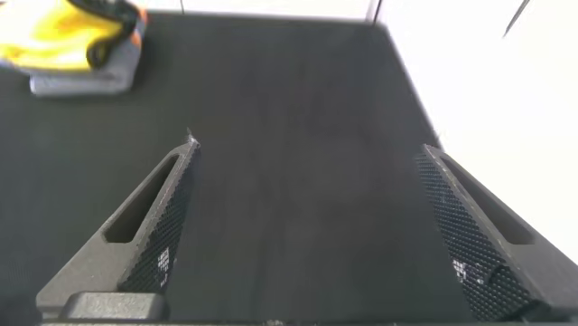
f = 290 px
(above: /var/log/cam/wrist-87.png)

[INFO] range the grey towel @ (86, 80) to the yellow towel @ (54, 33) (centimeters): 6.7
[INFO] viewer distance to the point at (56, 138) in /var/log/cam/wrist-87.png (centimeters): 38.5
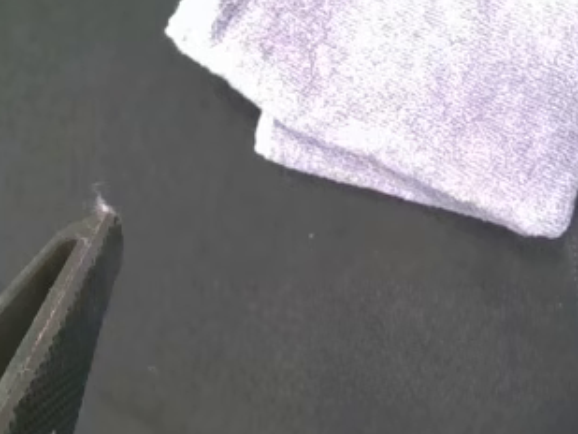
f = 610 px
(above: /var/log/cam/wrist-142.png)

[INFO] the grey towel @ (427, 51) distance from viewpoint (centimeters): 23.9
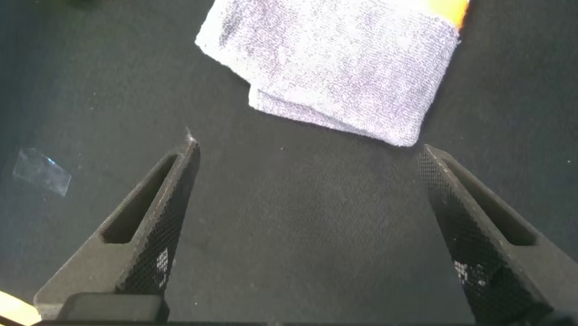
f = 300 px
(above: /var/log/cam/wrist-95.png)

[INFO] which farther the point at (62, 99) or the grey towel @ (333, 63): point at (62, 99)
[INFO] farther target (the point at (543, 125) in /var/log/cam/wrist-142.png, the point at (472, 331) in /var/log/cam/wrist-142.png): point at (472, 331) in /var/log/cam/wrist-142.png
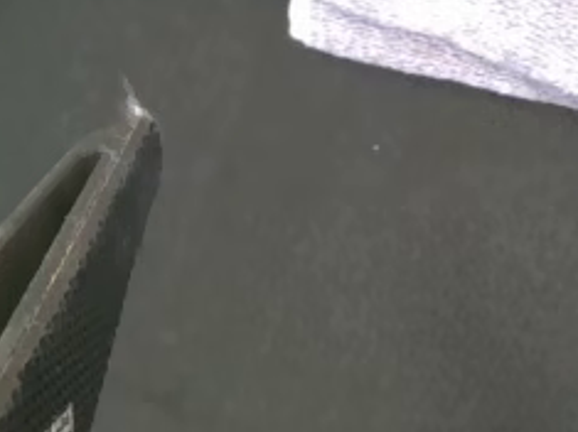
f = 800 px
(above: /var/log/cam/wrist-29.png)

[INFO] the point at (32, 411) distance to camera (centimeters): 9.2
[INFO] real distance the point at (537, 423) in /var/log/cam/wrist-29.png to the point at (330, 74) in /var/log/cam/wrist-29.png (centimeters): 14.1
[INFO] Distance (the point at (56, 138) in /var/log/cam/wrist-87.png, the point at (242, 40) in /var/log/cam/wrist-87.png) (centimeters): 35.2
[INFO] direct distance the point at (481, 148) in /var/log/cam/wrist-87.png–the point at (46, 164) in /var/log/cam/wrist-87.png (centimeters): 52.7
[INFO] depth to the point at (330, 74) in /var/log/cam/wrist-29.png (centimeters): 27.5
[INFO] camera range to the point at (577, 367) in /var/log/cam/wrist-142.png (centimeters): 27.2
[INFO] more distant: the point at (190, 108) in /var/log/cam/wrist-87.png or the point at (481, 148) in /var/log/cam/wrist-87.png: point at (190, 108) in /var/log/cam/wrist-87.png
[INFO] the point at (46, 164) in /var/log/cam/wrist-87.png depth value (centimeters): 35.5
